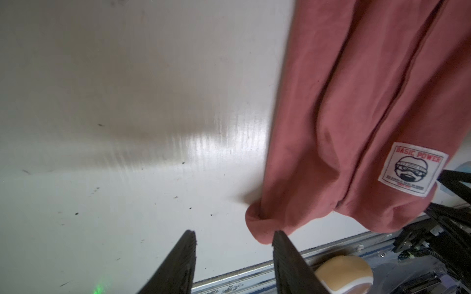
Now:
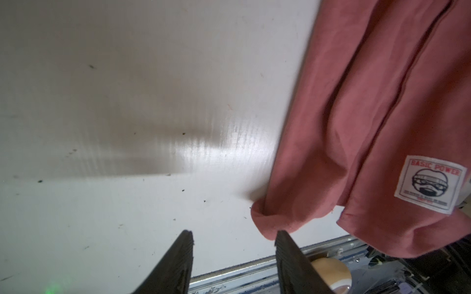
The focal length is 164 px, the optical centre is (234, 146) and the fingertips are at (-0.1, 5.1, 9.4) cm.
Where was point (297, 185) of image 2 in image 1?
[290, 188]
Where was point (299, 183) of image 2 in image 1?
[292, 186]
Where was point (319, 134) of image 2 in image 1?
[311, 135]
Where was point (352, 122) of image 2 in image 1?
[347, 121]
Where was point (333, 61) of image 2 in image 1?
[317, 62]
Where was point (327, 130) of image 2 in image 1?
[316, 132]
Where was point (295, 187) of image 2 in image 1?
[288, 190]
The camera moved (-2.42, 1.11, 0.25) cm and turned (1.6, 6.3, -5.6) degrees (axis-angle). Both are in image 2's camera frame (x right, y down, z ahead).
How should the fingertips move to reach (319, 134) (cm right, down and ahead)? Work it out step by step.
Same point in image 1: (311, 135)
Lens distortion: small
With the camera's turn undone = (311, 135) rotated by (-1.6, -6.3, 5.6) degrees = (290, 146)
Parallax in x = 290 - 319 = -29 px
Pixels from centre = 290 - 234 = 56 px
Depth = (focal length × move right - pixels from centre × move ahead) / parallax = (164 × (-2.42) - 56 × 0.25) / (-29) = (-396.88 - 14) / (-29) = -410.88 / (-29) = 14.2 cm
Right of the camera ≈ 7.3 cm
Down from the camera ≈ -0.9 cm
From the fingertips = (right, down, depth) - fingertips = (7.3, -0.9, 14.2) - (-0.1, 5.1, 9.4) = (7.4, -6.0, 4.8) cm
If I closed now, would that point be between the fingertips? no
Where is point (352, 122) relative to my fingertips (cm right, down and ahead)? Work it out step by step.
Same point in image 1: (347, 121)
Lens distortion: small
With the camera's turn undone = (347, 121) rotated by (-1.6, -6.3, 5.6) degrees = (323, 137)
Parallax in x = 323 - 352 = -29 px
Pixels from centre = 323 - 234 = 89 px
Depth = (focal length × move right - pixels from centre × move ahead) / parallax = (164 × (-2.42) - 89 × 0.25) / (-29) = (-396.88 - 22.25) / (-29) = -419.13 / (-29) = 14.5 cm
Right of the camera ≈ 10.4 cm
Down from the camera ≈ -1.9 cm
From the fingertips = (right, down, depth) - fingertips = (10.4, -1.9, 14.5) - (-0.1, 5.1, 9.4) = (10.5, -7.0, 5.1) cm
If I closed now, would that point be between the fingertips? no
